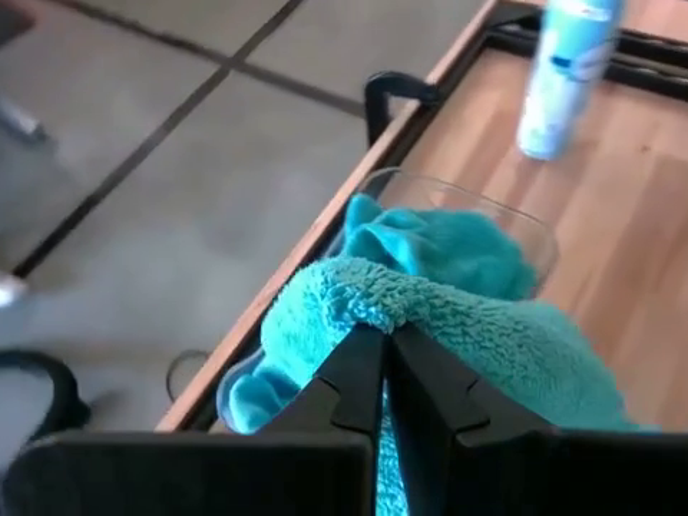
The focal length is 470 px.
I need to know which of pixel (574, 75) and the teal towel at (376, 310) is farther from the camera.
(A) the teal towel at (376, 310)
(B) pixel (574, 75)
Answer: (B) pixel (574, 75)
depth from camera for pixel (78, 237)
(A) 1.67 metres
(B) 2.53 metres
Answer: (A) 1.67 metres
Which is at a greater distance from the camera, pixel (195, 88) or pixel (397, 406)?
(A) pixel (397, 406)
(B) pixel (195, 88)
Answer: (B) pixel (195, 88)
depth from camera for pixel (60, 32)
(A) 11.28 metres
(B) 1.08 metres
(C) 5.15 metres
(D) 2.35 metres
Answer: (D) 2.35 metres
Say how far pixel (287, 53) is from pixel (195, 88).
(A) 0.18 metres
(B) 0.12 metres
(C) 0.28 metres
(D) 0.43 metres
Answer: (D) 0.43 metres
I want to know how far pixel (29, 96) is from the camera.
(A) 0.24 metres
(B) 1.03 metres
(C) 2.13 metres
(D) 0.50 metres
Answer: (C) 2.13 metres
